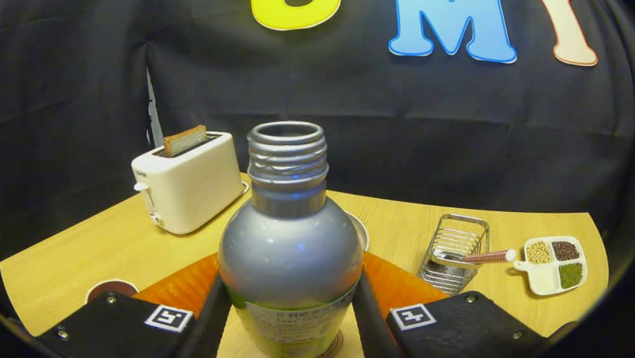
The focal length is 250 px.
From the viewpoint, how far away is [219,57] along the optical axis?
65.4 centimetres

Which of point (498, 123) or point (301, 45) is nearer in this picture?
point (498, 123)

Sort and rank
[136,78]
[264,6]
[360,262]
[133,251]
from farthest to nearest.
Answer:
1. [136,78]
2. [264,6]
3. [133,251]
4. [360,262]

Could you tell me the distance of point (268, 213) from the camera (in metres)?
0.10

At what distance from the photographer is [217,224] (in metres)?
0.46

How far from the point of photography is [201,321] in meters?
0.07

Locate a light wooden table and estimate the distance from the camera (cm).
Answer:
(118, 243), 39.1 cm

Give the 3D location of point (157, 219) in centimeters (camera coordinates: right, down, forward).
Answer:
(-30.2, 9.8, 41.4)

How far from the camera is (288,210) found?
93 mm

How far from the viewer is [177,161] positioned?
1.292 feet

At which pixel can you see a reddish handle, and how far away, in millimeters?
[498, 256], 188 millimeters

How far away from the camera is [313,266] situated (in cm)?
9.2

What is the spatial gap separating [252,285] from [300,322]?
34 millimetres

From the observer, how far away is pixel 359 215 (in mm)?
494

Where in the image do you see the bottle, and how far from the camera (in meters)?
[290, 250], 0.091 meters

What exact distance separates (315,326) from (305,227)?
6.5 cm

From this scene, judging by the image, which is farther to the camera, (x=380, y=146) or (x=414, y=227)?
(x=380, y=146)

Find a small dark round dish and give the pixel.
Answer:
[110,285]

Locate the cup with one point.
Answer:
(360,231)

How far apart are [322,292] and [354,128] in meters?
0.56

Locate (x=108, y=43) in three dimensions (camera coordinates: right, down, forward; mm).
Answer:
(-796, -570, 584)

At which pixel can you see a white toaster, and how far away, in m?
(189, 181), 0.426 m

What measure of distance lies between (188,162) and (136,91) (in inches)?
28.70
